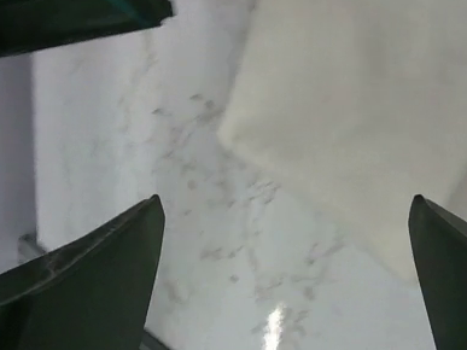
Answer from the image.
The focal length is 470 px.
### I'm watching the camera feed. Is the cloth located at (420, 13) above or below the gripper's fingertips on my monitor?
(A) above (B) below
A

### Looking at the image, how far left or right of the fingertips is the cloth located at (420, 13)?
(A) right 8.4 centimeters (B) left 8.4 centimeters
A

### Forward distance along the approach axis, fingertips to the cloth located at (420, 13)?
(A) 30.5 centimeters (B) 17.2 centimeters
B

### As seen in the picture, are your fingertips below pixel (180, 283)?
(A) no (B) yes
A

